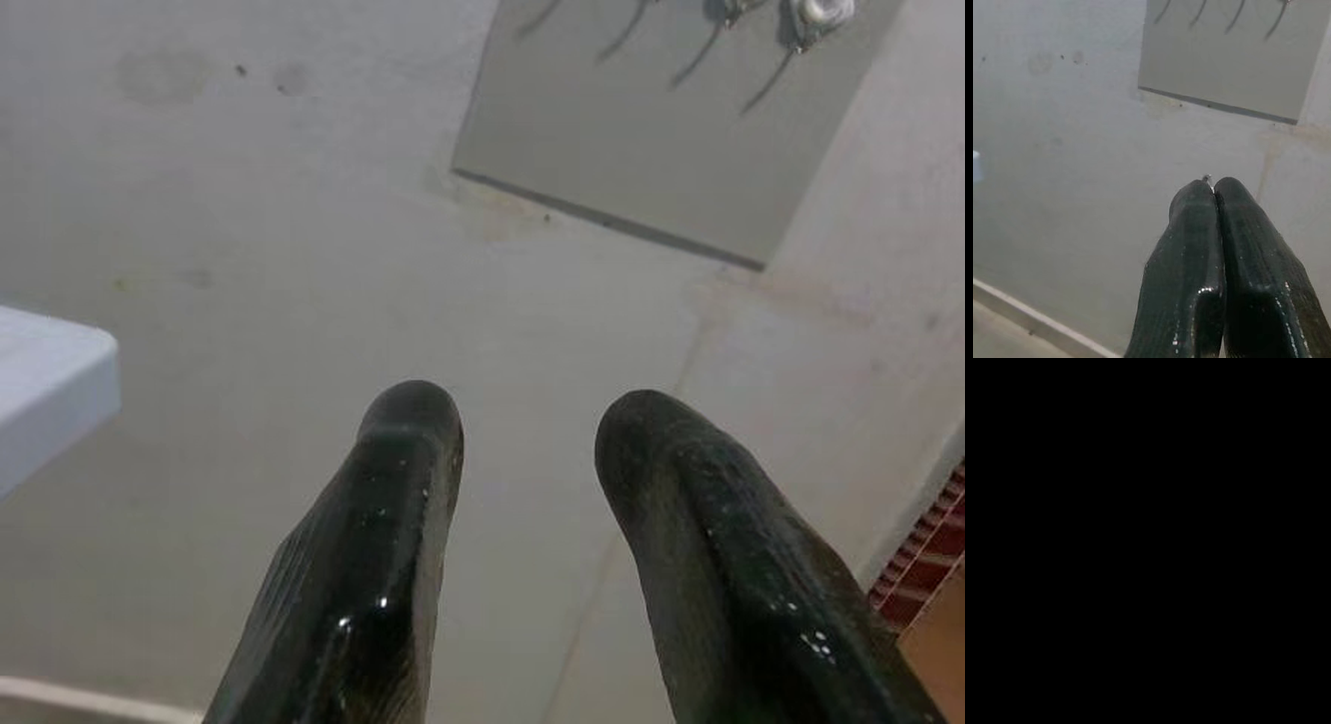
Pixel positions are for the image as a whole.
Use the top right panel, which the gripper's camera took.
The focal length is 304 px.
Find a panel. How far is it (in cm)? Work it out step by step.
Position in the image: (1234, 56)
Endpoints: (1142, 39), (1316, 63)
Size in pixels = sqrt((1316 - 1142)^2 + (63 - 39)^2) = 176 px
True size: about 29.2 cm
Distance = focal length * true size / size in pixels = 304 * 29.2 / 176 = 50.4 cm
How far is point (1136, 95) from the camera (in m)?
0.576
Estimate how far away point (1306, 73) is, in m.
0.455
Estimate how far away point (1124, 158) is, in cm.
62.9
